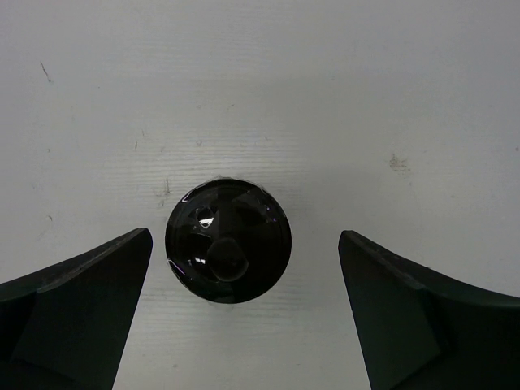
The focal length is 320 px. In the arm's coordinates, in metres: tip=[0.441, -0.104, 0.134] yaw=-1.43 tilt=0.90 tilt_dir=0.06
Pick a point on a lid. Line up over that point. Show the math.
Lid: at (228, 241)
Spot straight below the gripper: (244, 236)
Offset right in the image ≈ -0.007 m
Offset up in the image ≈ 0.000 m
Image right, in the arm's axes = (cos(yaw), sin(yaw)) = (cos(-1.43), sin(-1.43)) = (0.140, -0.990)
Image up, in the arm's axes = (-sin(yaw), cos(yaw)) = (0.990, 0.140)
Move = offset right × image right + offset up × image up = -0.007 × (0.140, -0.990) + 0.000 × (0.990, 0.140) = (-0.001, 0.007) m
Target = tip + move = (0.441, -0.104) + (-0.001, 0.007) = (0.440, -0.097) m
Length of the move = √((-0.001)² + 0.007²) = 0.007 m
Already lined up (within 0.02 m)? 0.007 < 0.02, so yes
